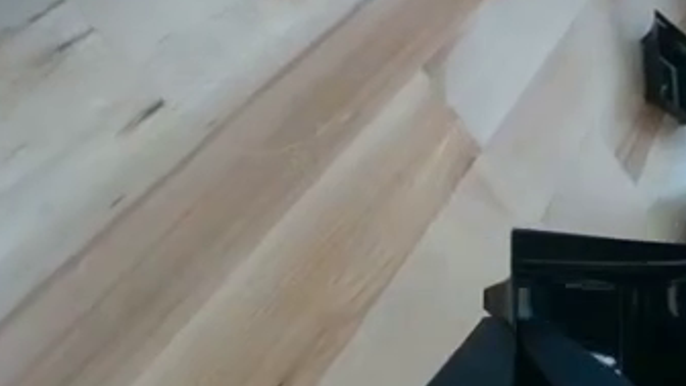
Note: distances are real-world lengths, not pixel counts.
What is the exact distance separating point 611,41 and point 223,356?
0.958ft

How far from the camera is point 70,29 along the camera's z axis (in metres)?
0.202

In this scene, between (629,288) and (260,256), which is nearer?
(629,288)

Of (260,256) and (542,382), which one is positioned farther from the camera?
(260,256)

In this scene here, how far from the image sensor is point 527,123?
1.008ft

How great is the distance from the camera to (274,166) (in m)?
0.225

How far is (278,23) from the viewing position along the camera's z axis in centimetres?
24.3

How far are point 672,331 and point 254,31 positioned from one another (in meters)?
0.172

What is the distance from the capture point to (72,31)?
0.664 feet

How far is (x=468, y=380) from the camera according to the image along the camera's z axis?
0.077 metres

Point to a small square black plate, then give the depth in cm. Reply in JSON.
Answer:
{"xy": [603, 288], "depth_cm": 11.3}

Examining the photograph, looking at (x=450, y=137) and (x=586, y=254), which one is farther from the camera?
(x=450, y=137)

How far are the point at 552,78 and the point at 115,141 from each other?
0.217 m

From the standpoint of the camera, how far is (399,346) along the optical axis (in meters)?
0.231

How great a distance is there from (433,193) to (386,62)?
55 millimetres

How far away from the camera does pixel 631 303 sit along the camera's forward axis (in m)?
0.112

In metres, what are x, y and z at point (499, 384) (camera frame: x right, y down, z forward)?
(0.019, 0.023, 0.076)

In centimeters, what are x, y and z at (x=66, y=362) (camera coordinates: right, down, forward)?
(-6.8, 4.3, 17.6)
